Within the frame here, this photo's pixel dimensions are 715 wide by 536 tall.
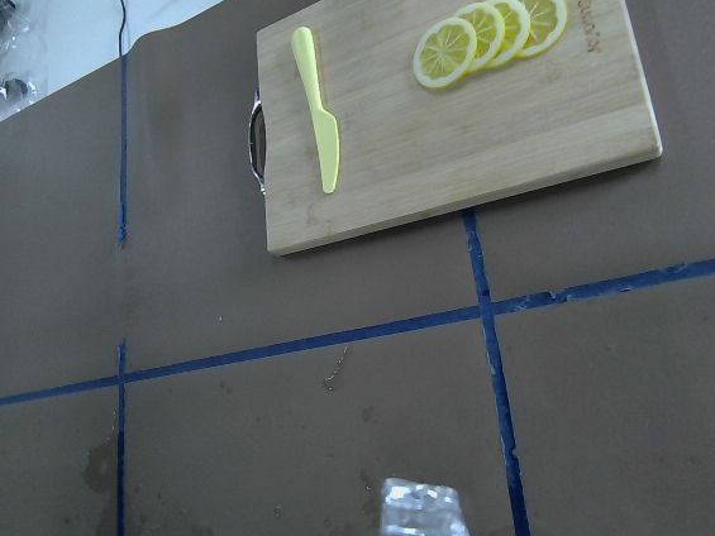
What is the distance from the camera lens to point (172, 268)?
61.7 centimetres

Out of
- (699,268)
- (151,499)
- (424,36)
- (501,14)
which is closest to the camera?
(699,268)

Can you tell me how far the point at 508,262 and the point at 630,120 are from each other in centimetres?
12.9

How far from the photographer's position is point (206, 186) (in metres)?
0.615

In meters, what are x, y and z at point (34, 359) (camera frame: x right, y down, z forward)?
(-0.385, 0.109, 0.704)

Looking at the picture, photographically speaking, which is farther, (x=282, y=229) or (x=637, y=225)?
(x=282, y=229)

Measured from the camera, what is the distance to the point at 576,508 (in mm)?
387

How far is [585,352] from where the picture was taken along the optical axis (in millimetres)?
403

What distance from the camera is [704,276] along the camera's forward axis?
37.5 centimetres

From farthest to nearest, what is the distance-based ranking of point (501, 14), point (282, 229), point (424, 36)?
point (282, 229)
point (424, 36)
point (501, 14)

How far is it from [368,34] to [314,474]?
0.387 m

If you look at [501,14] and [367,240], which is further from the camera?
[367,240]

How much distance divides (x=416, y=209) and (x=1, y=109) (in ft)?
2.950

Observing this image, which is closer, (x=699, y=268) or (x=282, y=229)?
(x=699, y=268)

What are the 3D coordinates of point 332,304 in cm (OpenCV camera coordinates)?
(-2.2, 3.2, 51.2)

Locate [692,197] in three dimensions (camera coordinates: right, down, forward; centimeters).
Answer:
(22.4, -4.7, 38.7)

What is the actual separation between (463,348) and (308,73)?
0.950ft

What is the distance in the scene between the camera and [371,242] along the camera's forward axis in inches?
19.83

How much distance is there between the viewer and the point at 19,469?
0.680 m

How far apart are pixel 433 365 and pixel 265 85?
0.321 m

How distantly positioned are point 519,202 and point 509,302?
0.077 metres

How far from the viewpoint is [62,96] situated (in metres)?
0.780

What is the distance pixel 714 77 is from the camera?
1.290 ft
